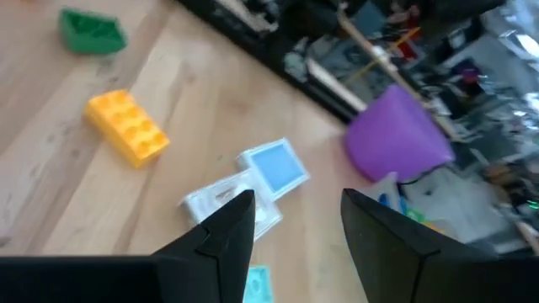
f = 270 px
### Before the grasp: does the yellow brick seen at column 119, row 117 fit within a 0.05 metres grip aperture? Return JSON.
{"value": true}

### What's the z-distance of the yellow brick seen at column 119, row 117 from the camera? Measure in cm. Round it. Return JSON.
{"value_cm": 22}

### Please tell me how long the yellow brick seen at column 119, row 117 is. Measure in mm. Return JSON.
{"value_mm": 64}

